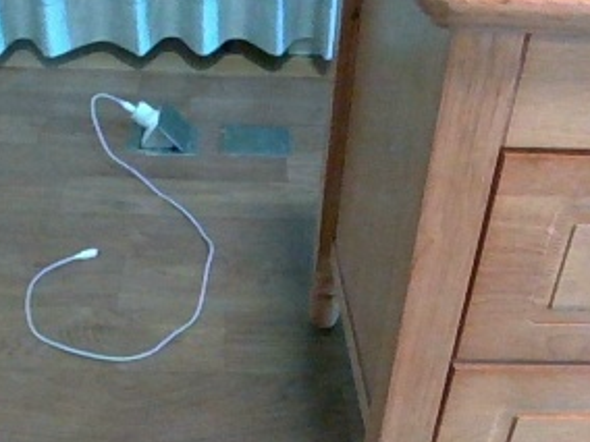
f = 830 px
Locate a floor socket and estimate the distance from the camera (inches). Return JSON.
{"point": [163, 131], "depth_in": 55.7}
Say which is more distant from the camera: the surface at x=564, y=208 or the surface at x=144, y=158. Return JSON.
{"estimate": "surface at x=144, y=158"}
